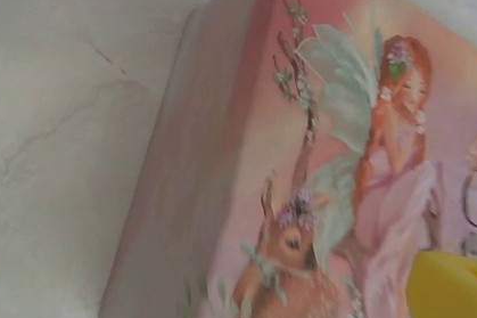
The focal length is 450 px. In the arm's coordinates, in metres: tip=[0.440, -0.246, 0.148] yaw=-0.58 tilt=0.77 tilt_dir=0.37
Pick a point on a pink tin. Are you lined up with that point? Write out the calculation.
Pink tin: at (336, 139)
Going straight down, the gripper lands at: (61, 223)
Offset right in the picture ≈ 0.078 m
Offset up in the picture ≈ 0.033 m
Picture right, in the arm's axes = (cos(yaw), sin(yaw)) = (cos(-0.58), sin(-0.58)) = (0.836, -0.548)
Picture up, in the arm's axes = (-sin(yaw), cos(yaw)) = (0.548, 0.836)
Move = offset right * picture right + offset up * picture up = 0.078 * (0.836, -0.548) + 0.033 * (0.548, 0.836) = (0.083, -0.015) m
Goal = tip + move = (0.440, -0.246) + (0.083, -0.015) = (0.523, -0.261) m
Distance to move = sqrt(0.083^2 + (-0.015)^2) = 0.084 m
Lined up (within 0.02 m)? 0.084 >= 0.02, so no
